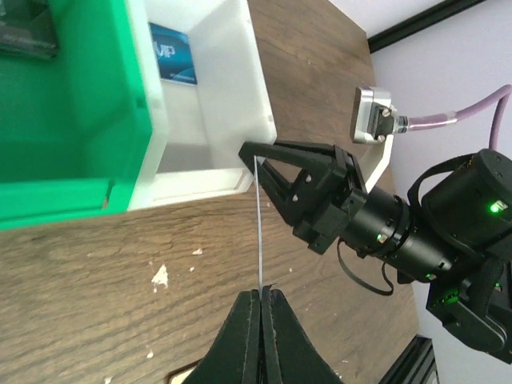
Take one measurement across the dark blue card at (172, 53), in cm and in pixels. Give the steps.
Real size: about 5.2 cm
Opposite edges: (167, 28), (178, 81)
Size in the image = sqrt((178 - 167)^2 + (81 - 28)^2) = 54 px
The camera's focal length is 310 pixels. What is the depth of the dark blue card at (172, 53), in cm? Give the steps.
Depth = focal length * real size / size in the image = 310 * 5.2 / 54 = 29.9 cm
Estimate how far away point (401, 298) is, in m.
0.64
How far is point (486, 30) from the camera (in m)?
0.65
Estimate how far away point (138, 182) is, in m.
0.20
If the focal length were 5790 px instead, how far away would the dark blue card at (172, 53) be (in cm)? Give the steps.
Depth = focal length * real size / size in the image = 5790 * 5.2 / 54 = 557.6 cm
